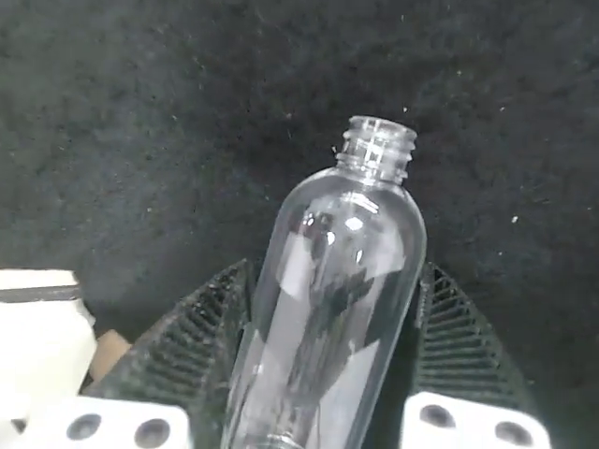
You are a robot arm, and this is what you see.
From the lens, the black table cloth @ (141, 112) is about 14.4 centimetres away.
In this image, the depth of the point at (510, 88) is roughly 13.1 centimetres.
Judging by eye, the point at (160, 298) is 15.0 centimetres from the camera.
The camera is separated from the point at (298, 112) by 13.8 centimetres.
